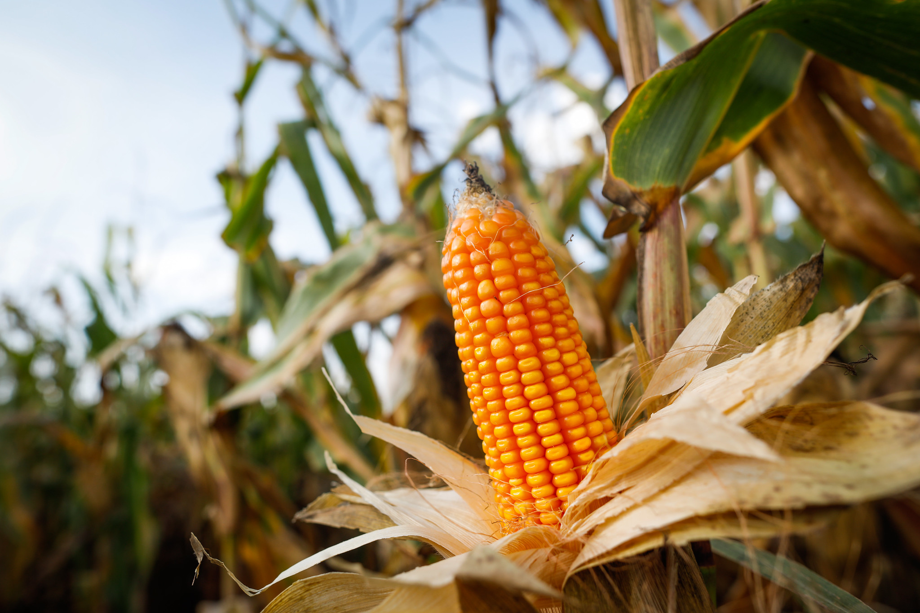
the corn cob at pixel (521, 360) span: 172 mm.
the corn cob at pixel (521, 360) vs the curled dry leaf at pixel (339, 304) farther: The curled dry leaf.
width across the curled dry leaf at pixel (339, 304): 65 mm.
the corn cob at pixel (521, 360)_width: 58 mm.
